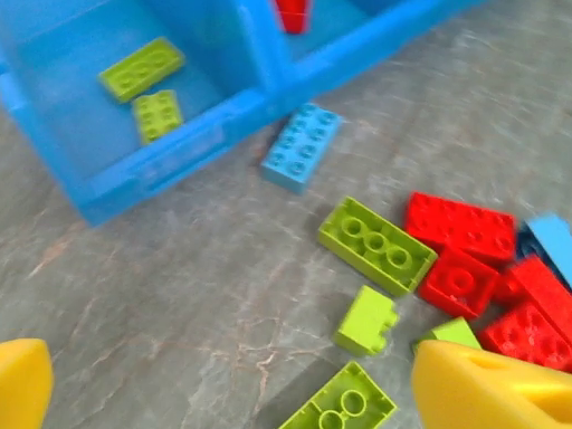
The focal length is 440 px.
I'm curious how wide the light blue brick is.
3.5 centimetres
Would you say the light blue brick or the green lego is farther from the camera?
the light blue brick
